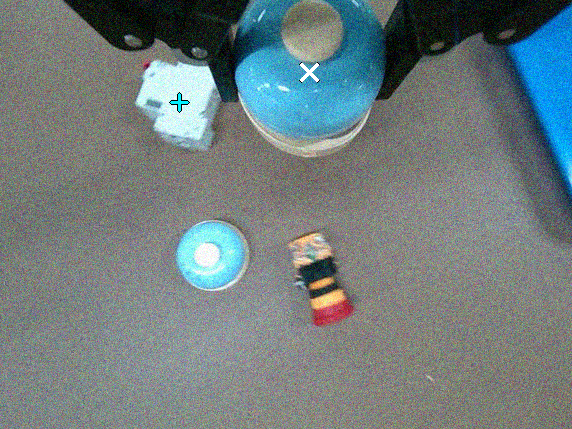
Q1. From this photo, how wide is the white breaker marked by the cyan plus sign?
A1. 2.8 inches.

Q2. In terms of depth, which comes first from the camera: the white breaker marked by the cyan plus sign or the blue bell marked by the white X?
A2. The blue bell.

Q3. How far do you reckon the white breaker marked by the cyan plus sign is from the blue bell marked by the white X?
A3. 8.7 inches.

